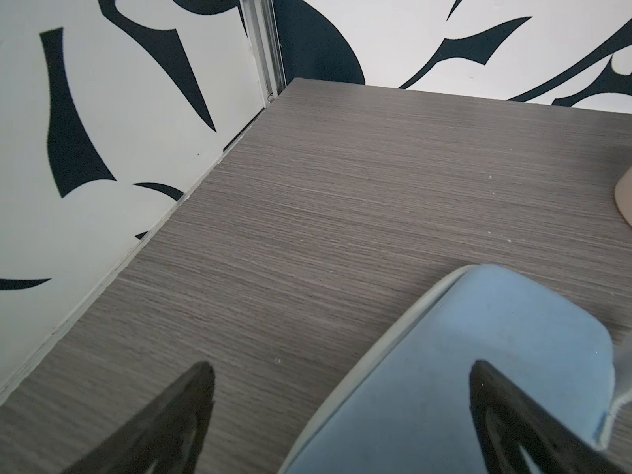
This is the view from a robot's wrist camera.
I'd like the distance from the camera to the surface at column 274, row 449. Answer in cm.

Maybe 13.3 centimeters.

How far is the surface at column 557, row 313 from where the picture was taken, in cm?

Close to 12.3 centimeters.

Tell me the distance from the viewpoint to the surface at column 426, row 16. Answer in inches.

Approximately 13.0 inches.

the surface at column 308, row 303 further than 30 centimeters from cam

nope

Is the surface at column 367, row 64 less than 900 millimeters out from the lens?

yep

